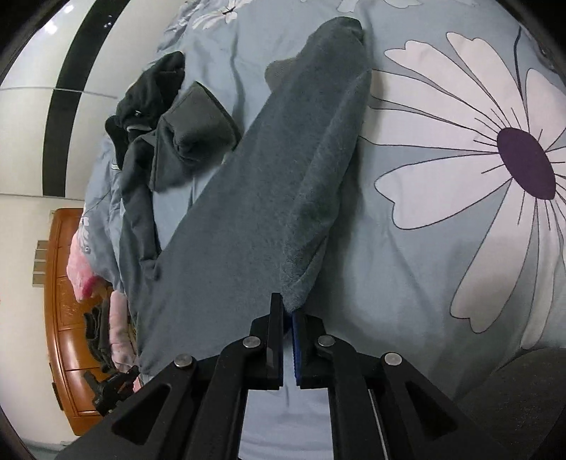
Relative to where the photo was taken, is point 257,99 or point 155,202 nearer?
point 257,99

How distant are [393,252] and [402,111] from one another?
0.090m

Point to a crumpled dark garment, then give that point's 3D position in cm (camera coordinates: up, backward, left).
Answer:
[148, 99], at (24.9, -25.8, 22.8)

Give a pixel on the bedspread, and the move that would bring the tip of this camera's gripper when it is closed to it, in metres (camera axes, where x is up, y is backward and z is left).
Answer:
(442, 265), offset (0.025, 0.038, -0.085)

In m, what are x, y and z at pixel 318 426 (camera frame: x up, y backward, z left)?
(-0.164, -0.140, -0.034)

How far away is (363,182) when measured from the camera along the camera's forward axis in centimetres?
12.3

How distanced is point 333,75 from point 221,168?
140mm

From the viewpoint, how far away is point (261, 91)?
185mm

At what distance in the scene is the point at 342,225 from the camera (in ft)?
0.439

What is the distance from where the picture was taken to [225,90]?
215 mm

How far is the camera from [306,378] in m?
0.063

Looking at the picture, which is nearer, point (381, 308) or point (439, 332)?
point (439, 332)

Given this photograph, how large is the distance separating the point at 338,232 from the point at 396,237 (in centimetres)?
3.8

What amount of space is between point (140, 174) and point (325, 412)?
0.418 m

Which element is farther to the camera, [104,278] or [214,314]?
[104,278]

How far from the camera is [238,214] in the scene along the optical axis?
180 millimetres

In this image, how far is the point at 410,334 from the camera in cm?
10.0

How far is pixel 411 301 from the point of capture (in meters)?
0.102

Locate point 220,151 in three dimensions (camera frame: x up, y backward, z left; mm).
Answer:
(97, -206, 63)
